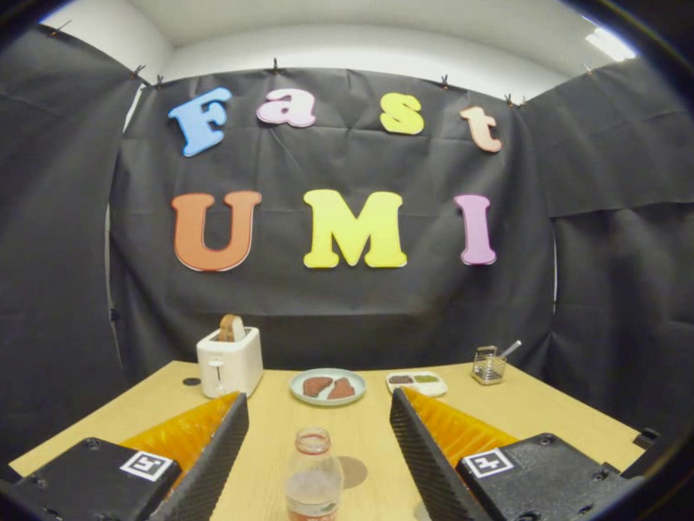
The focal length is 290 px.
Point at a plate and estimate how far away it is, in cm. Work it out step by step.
Position in the image: (333, 373)
Edge pixels: (289, 387), (365, 387)
Span in pixels = 365 - 289 = 76 px
True span ≈ 18.6 cm
Depth = focal length · true span / span in pixels = 290 · 18.6 / 76 = 71.0 cm
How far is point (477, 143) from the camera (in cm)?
87.6
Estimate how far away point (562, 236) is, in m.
0.862
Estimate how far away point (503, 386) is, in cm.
63.8
